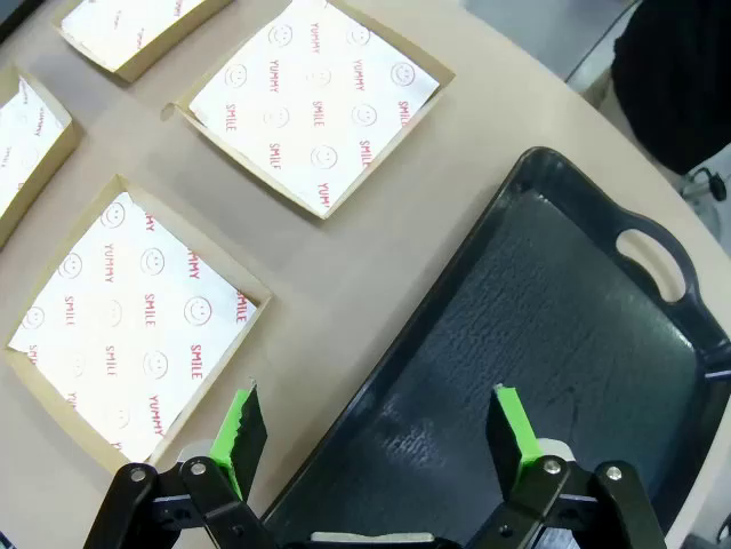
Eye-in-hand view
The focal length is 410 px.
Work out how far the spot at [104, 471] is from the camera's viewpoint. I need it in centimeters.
21.2
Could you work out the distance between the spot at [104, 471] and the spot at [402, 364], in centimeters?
21.0
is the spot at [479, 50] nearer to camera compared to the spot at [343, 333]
no
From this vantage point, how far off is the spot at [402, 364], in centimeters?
24.2
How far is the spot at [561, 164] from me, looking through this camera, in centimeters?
26.6
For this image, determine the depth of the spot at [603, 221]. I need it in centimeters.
27.5
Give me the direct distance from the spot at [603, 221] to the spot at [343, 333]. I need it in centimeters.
20.8
